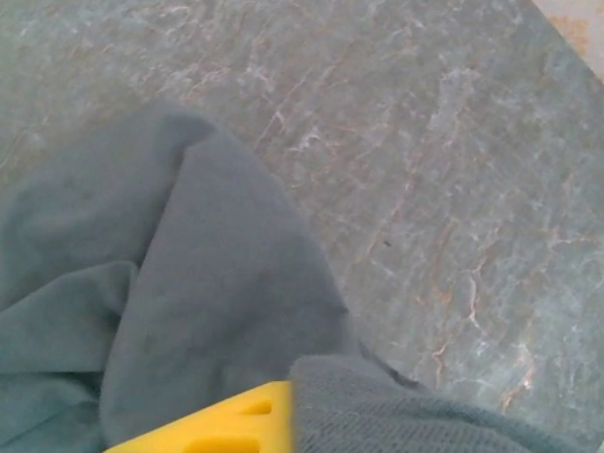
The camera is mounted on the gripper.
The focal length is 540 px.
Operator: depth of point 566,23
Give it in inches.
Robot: Roughly 24.9 inches.
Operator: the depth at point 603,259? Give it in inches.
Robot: Roughly 19.6 inches from the viewpoint.
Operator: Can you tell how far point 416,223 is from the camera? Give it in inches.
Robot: Point 416,223 sits about 17.2 inches away.
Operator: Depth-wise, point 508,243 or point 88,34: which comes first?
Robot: The closer one is point 88,34.
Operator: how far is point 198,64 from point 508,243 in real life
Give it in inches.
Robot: It comes to 11.8 inches.
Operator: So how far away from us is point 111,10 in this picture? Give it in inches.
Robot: It's 15.7 inches away.
